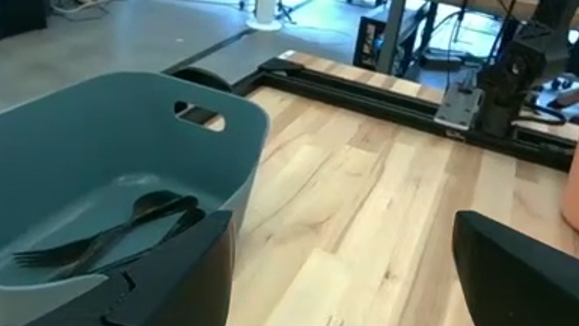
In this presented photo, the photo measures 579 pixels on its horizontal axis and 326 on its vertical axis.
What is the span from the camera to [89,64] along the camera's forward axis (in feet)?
9.06

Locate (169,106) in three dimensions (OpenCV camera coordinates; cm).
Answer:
(-12.0, -5.7, 48.9)

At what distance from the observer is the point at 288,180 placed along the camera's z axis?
0.56m

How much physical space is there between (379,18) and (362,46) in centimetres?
16.9

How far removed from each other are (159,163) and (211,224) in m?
0.44

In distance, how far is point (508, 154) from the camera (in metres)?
0.68

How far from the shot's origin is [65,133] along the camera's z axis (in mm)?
444

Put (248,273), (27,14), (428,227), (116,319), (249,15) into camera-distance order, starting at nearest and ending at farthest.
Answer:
(116,319), (248,273), (428,227), (27,14), (249,15)

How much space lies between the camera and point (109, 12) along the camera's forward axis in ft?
11.72

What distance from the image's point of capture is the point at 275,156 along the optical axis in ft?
1.99

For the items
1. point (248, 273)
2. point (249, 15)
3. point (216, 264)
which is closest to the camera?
point (216, 264)

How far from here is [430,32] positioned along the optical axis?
284.2 cm

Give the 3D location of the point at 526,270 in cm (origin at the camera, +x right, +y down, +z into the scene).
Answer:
(3.8, 1.7, 7.7)

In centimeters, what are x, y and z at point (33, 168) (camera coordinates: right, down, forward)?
(-21.8, 0.4, 42.0)

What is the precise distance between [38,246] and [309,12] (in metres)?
3.97

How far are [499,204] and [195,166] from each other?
1.154 feet

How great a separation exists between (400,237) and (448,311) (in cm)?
9.6

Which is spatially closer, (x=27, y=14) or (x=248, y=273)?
(x=248, y=273)

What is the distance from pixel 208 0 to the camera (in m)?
4.09

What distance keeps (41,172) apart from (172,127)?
0.416 ft

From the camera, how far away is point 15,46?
2.86 m

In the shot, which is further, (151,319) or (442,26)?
(442,26)
